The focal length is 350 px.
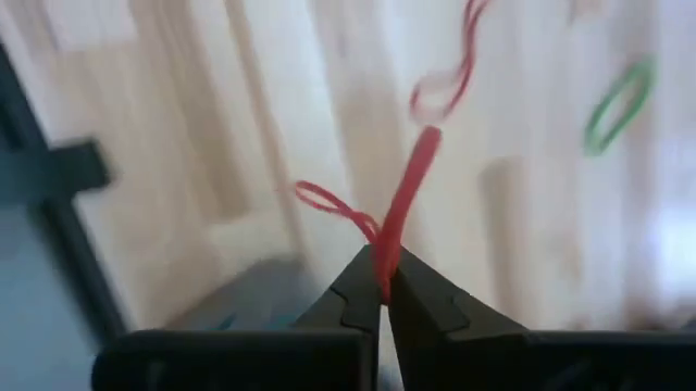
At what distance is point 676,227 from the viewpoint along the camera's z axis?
316 mm

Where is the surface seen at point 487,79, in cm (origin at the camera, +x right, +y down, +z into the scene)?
(9.0, -7.8, 23.2)

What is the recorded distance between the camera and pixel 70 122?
0.170 meters

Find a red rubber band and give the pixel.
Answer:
[405, 206]

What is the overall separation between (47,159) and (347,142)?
0.485ft

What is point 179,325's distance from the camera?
204 mm

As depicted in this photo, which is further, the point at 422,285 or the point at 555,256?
the point at 555,256

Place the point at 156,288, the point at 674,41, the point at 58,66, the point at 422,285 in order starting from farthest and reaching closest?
1. the point at 674,41
2. the point at 156,288
3. the point at 58,66
4. the point at 422,285

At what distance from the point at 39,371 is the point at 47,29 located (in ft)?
0.570

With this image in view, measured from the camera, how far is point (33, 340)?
18.4 centimetres

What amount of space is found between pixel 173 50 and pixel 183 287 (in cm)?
12.7

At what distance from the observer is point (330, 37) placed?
0.647ft

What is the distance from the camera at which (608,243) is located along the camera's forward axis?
0.969 feet

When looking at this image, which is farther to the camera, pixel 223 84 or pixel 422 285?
pixel 223 84

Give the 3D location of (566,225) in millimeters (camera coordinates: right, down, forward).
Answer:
(169, 21, 277)

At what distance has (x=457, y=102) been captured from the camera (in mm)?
228

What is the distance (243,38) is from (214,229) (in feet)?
0.343

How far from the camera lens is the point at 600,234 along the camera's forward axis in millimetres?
290
